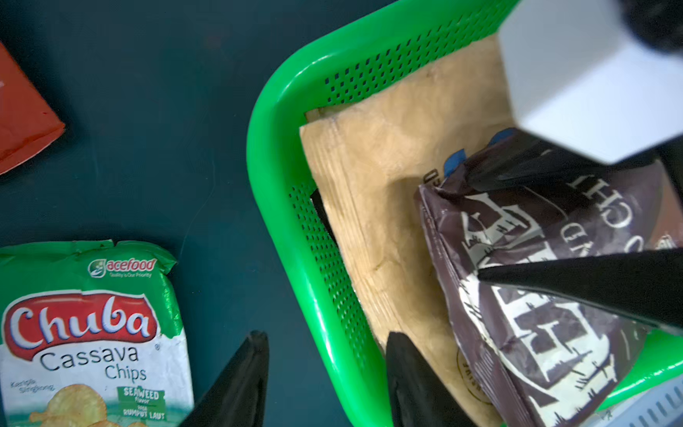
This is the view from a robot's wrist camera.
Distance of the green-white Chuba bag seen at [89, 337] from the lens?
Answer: 9.2 in
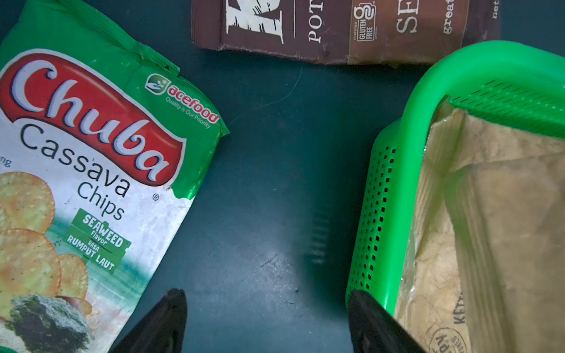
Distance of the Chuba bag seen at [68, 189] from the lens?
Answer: 6.8 in
